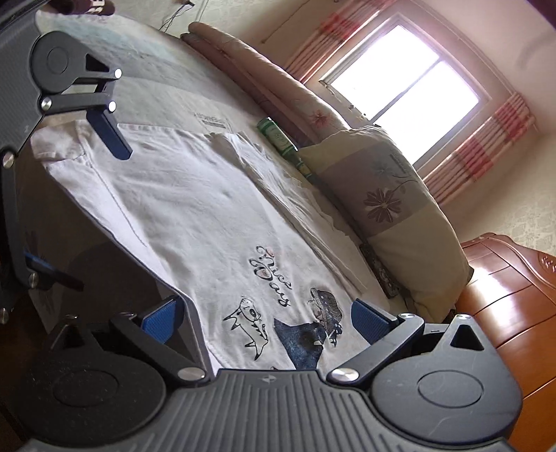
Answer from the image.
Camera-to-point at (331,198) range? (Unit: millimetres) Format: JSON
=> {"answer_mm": 747}
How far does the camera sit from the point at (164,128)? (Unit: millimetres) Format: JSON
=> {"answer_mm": 340}
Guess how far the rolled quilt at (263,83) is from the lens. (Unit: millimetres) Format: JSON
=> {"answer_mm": 1029}
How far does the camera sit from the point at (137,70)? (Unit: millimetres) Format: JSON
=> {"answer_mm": 426}
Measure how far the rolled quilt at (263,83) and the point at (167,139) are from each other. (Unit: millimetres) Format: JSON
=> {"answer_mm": 868}
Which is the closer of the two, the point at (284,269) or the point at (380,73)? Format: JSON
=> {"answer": "point at (284,269)"}
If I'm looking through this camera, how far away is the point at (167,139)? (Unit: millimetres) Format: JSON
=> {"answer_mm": 332}
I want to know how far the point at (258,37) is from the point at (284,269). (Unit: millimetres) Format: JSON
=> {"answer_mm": 2845}
